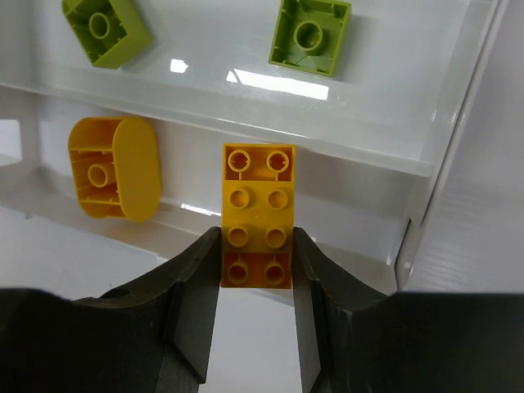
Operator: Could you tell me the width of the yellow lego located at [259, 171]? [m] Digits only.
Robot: 0.031
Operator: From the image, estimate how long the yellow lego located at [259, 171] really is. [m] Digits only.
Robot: 0.061
